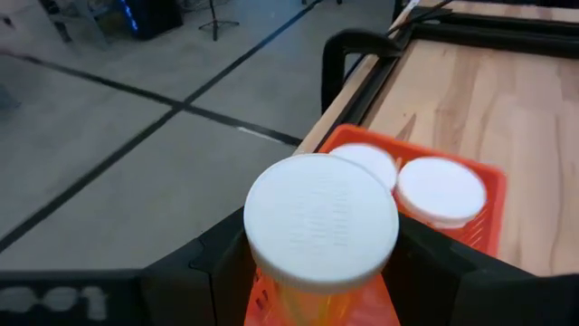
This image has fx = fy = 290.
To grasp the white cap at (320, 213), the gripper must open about 0.04 m.
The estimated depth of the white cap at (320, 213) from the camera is 0.08 m.
